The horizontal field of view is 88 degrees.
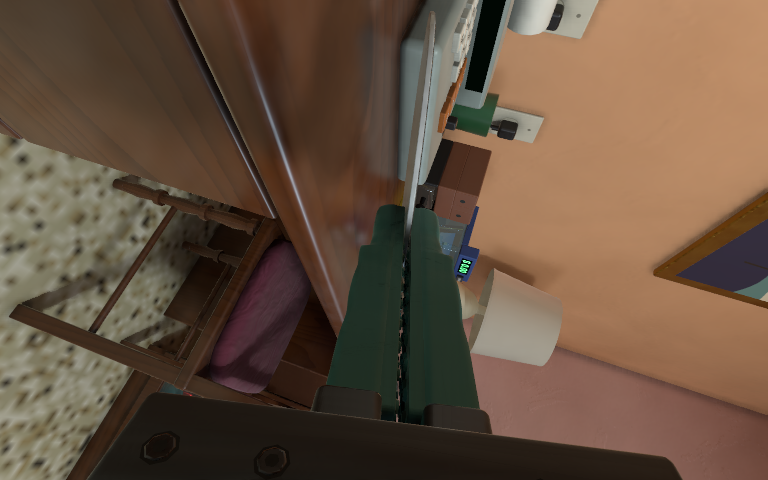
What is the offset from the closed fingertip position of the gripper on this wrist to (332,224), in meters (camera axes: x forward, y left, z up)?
(0.117, 0.046, 0.005)

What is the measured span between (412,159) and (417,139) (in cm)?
2.4

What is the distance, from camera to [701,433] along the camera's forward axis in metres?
1.56

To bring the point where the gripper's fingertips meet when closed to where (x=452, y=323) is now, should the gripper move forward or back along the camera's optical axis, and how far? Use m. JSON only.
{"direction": "back", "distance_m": 0.068}

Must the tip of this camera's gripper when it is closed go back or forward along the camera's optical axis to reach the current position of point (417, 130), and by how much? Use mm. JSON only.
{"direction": "back", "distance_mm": 34}

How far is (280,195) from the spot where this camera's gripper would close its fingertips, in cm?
8.8

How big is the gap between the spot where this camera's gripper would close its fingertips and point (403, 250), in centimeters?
2.8

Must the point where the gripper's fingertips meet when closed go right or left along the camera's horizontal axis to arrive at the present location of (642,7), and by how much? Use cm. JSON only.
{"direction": "right", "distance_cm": 34.3}

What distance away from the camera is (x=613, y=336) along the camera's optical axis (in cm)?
145.0

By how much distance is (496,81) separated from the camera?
28.21 inches

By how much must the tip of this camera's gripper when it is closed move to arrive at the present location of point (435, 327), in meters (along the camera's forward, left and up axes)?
(-0.071, -0.003, -0.028)

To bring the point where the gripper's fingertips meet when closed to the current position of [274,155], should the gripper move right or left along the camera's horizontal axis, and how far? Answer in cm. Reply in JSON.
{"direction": "left", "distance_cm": 6.1}

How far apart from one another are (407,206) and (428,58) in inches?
1.93

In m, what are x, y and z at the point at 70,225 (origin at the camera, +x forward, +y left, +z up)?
(0.919, 0.723, 0.033)

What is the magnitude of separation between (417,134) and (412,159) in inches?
0.83

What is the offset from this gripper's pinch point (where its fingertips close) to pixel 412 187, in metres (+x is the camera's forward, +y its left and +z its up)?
(-0.039, 0.000, 0.010)

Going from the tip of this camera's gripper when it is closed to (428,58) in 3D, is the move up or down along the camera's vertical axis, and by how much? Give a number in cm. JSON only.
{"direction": "up", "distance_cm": 5.2}

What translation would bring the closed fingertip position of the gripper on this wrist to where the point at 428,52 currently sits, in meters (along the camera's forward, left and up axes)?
(-0.038, -0.005, 0.055)

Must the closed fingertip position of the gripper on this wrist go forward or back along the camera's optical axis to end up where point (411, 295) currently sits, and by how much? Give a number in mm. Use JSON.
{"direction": "back", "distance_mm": 59}

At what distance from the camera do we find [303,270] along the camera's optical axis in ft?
3.60
